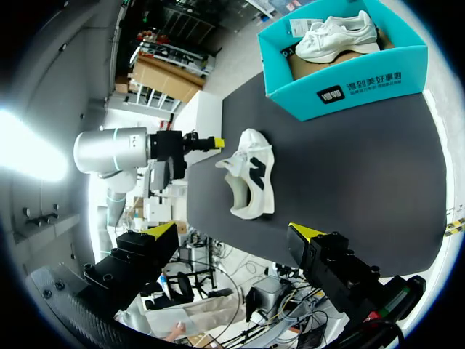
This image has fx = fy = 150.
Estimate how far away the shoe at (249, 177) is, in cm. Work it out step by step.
Physical size ≈ 22.4 cm
Edges: (239, 141), (260, 214)
Size in the image = √((260 − 239)² + (214 − 141)²) = 76 px
Distance from the camera = focal length × physical size / size in the image = 150 × 22.4 / 76 = 44.2 cm
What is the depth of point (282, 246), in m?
0.392
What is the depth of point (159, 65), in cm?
247.0
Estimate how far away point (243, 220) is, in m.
0.538
